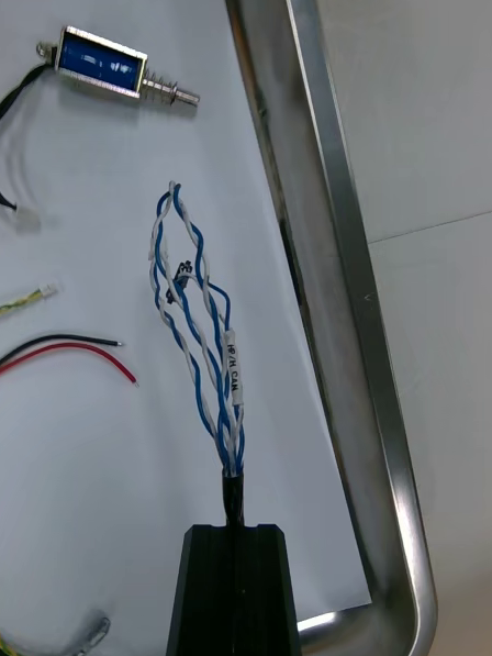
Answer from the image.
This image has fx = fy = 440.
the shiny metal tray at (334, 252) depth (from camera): 16 centimeters.
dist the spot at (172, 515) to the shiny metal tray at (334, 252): 13 centimeters.
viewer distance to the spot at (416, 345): 21 centimeters.
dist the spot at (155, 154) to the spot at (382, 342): 12 centimeters.
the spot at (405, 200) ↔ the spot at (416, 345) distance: 7 centimeters.
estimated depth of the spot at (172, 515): 19 centimeters.
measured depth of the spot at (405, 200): 20 centimeters.
